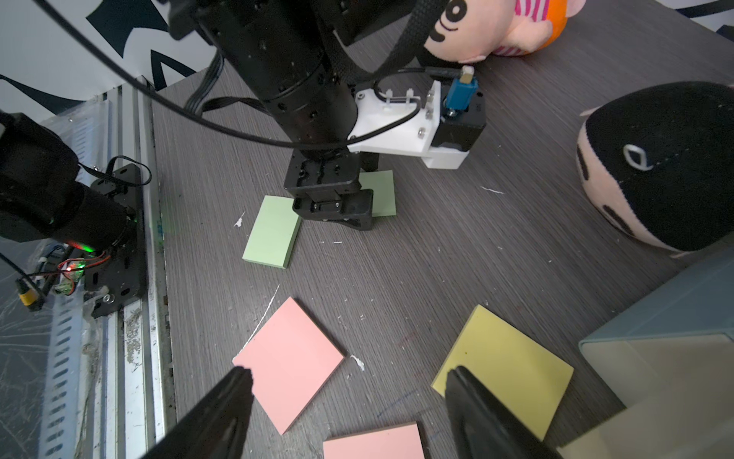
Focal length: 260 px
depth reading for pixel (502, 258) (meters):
0.245
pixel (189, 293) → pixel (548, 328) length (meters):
0.360
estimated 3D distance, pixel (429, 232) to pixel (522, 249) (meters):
0.088
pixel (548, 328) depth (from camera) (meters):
0.217
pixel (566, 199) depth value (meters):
0.256
